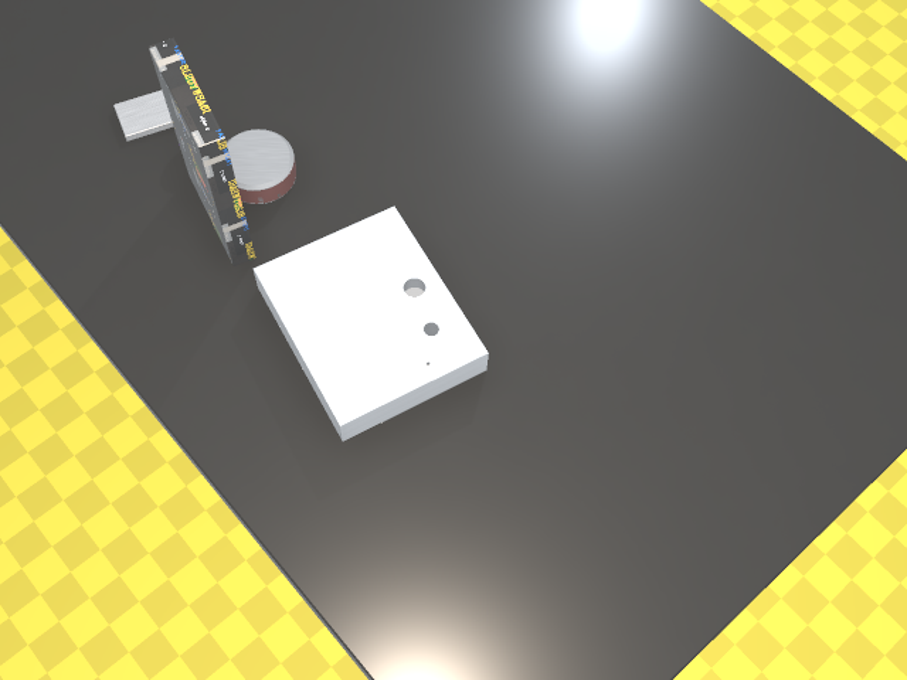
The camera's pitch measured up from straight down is 28 deg.
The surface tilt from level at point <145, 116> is 0 deg.
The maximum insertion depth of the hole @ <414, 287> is 1.9 cm.
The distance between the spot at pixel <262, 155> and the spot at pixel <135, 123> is 17.0 cm.
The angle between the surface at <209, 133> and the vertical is 89 deg.
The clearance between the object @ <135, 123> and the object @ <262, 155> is 7.6 cm.
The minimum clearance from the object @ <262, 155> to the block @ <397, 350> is 9.3 cm.
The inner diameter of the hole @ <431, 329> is 1.6 cm.
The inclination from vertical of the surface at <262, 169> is 90 deg.
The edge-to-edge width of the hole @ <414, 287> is 2.3 cm.
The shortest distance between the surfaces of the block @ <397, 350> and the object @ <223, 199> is 3.6 cm.
